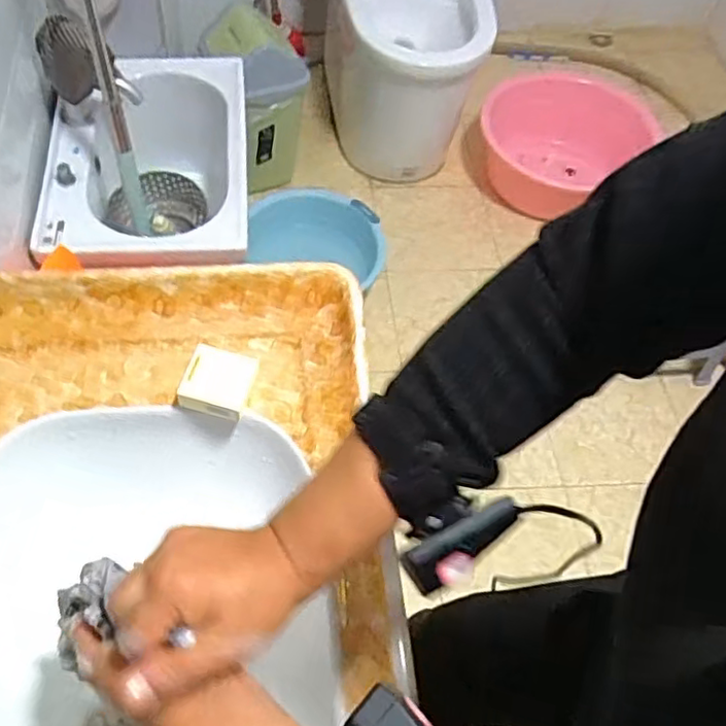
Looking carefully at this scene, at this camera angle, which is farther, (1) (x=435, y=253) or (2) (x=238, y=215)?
(1) (x=435, y=253)

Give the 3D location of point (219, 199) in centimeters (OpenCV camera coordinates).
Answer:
(-36.5, -40.8, 167.0)

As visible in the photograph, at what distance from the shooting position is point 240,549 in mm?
353

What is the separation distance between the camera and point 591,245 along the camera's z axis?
12.46 inches

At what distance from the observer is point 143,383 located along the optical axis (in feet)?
2.04

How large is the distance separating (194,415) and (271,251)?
1214 millimetres

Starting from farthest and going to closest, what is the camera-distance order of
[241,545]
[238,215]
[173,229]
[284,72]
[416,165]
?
1. [416,165]
2. [284,72]
3. [173,229]
4. [238,215]
5. [241,545]

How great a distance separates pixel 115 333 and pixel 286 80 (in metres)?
1.19

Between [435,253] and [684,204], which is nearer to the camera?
[684,204]

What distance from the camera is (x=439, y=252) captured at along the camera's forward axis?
1.87 metres

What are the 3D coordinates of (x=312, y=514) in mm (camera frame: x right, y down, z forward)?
(-28, 84, 355)

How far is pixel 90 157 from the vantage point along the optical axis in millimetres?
1291

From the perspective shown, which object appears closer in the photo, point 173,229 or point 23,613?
point 23,613

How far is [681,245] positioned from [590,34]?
8.348 feet

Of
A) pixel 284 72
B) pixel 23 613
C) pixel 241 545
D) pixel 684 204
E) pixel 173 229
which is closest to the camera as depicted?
pixel 684 204

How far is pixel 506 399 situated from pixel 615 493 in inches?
51.09

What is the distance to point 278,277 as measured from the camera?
662mm

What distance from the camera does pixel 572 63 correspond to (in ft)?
7.85

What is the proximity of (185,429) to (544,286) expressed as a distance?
1.314 ft

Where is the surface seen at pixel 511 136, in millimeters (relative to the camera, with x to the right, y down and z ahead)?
(416, -644, 2034)

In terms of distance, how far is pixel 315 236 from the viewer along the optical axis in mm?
1790

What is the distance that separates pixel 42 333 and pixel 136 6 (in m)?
1.02

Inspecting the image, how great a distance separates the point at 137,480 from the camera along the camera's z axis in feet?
2.08
